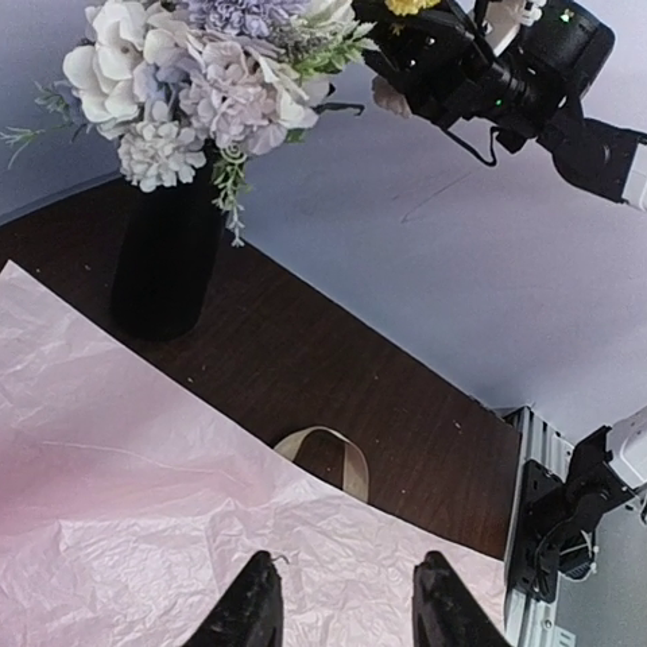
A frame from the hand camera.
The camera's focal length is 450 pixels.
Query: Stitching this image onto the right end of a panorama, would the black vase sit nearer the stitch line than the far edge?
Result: Yes.
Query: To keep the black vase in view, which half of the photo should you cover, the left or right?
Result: Right.
